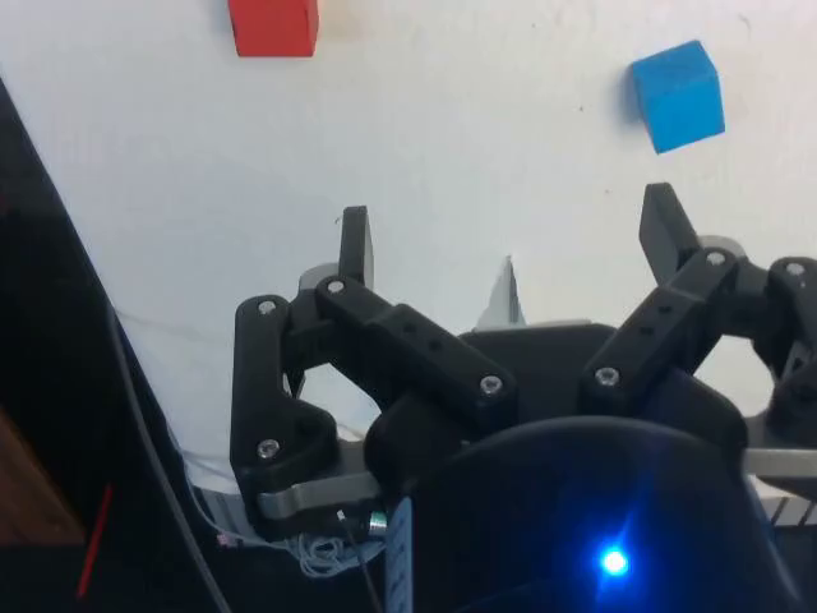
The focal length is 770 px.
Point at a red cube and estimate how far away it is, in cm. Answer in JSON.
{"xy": [273, 26], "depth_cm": 49.3}
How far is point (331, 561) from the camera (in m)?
1.047
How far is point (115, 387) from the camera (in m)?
1.193
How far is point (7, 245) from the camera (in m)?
1.143
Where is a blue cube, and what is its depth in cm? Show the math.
Position in the image: (679, 93)
Edges: (665, 51), (695, 141)
Span in pixels = sqrt((695 - 665)^2 + (141 - 51)^2) = 95 px
Physical span: about 6.7 cm
Distance from the camera = focal length * physical span / span in pixels = 770 * 6.7 / 95 = 54.3 cm
